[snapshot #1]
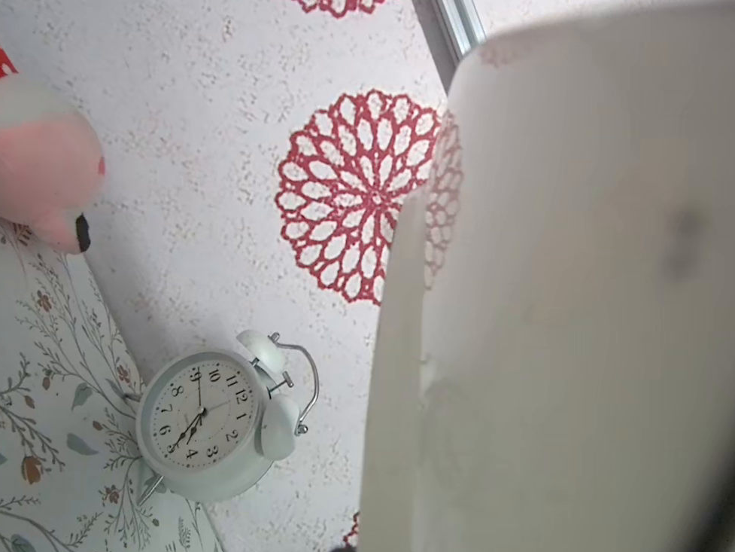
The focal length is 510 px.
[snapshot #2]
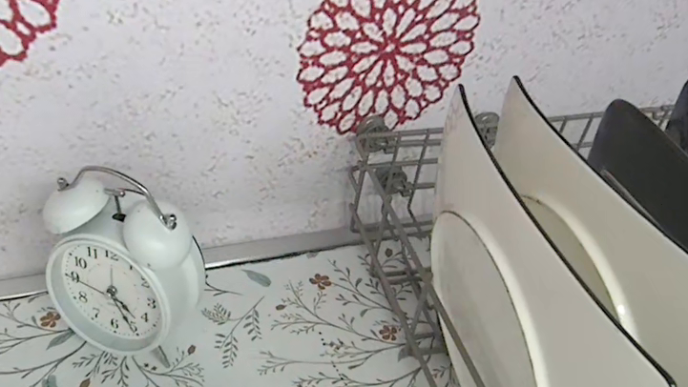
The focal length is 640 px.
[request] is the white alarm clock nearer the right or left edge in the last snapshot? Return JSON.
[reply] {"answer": "left"}
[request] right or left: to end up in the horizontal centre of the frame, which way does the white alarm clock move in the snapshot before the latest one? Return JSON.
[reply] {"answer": "right"}
